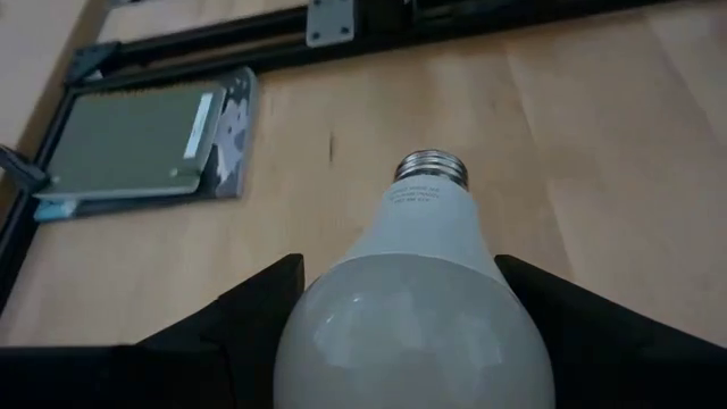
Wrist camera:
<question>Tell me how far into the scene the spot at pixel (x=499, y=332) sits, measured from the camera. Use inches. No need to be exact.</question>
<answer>3 in</answer>
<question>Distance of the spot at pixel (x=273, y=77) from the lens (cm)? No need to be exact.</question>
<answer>40 cm</answer>
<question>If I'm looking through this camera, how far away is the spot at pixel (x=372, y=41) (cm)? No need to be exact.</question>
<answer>37 cm</answer>
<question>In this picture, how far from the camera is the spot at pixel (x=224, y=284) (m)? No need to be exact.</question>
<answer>0.30 m</answer>
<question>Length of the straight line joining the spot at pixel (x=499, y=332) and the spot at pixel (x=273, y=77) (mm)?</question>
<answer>388 mm</answer>
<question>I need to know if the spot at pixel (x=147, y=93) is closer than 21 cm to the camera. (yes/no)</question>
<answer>no</answer>
